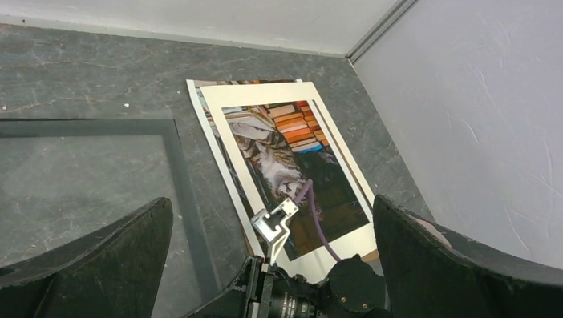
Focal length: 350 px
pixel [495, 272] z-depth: 7.0 cm
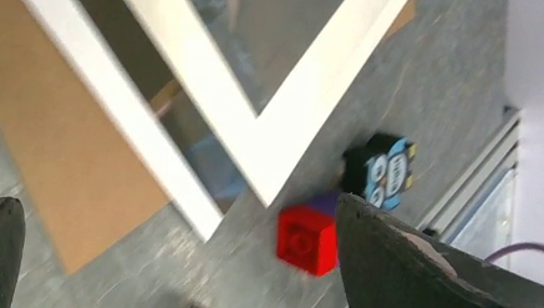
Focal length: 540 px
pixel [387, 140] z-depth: 40.0 cm
